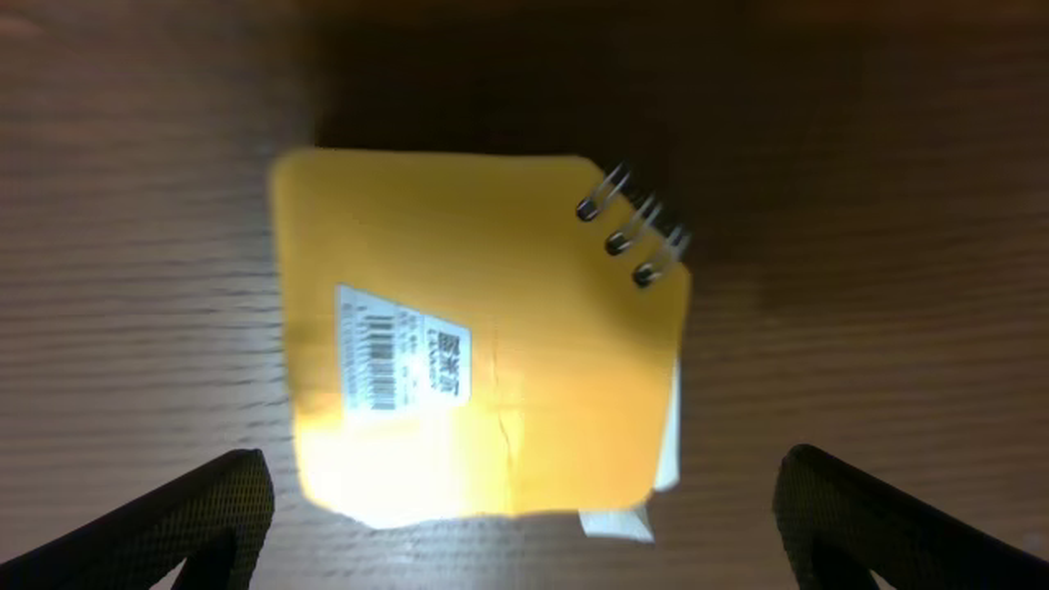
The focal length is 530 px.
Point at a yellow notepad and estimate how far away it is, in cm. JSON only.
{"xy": [482, 343], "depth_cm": 10.4}
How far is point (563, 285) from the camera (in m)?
0.102
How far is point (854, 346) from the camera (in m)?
0.133
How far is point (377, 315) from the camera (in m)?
0.102
